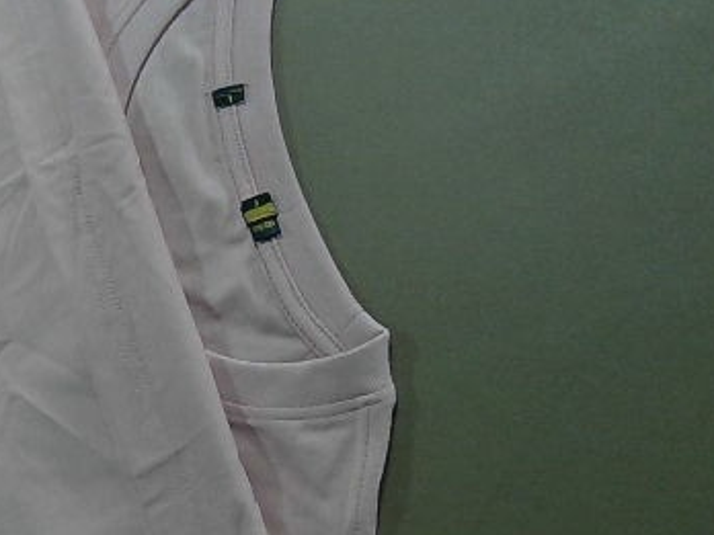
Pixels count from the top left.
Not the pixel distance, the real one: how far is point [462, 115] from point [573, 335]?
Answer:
Straight line: 8.5 cm.
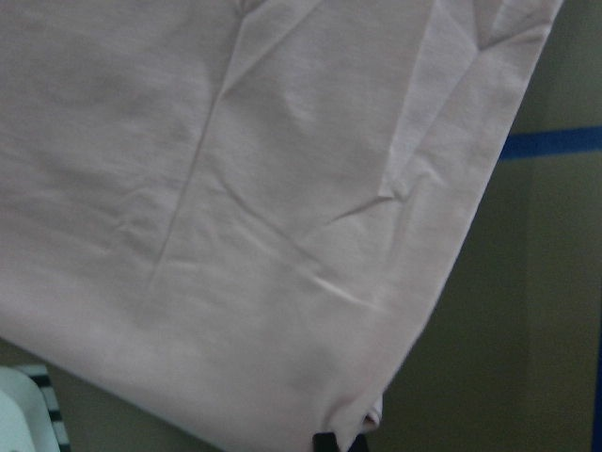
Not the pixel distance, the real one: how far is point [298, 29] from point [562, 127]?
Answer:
Straight line: 12.4 cm.
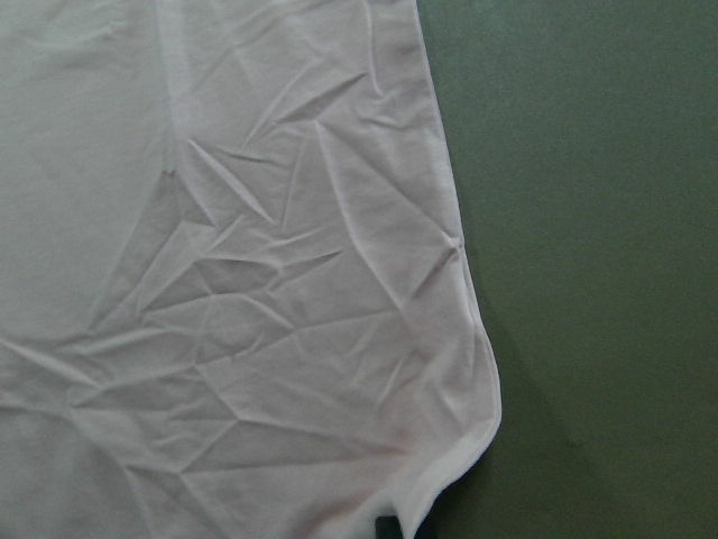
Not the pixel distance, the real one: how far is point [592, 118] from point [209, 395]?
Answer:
Straight line: 18.6 cm.
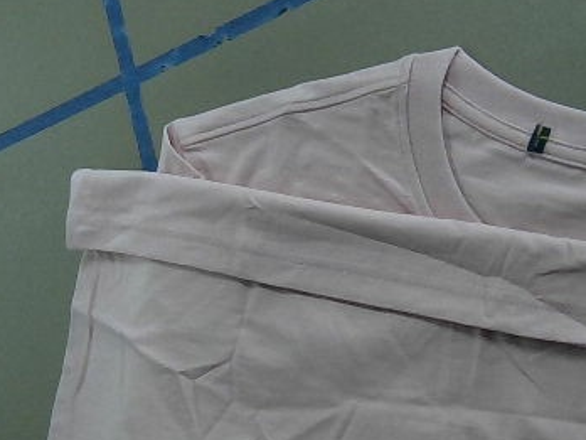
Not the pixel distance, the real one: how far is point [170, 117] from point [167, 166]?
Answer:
Straight line: 2.6 cm.
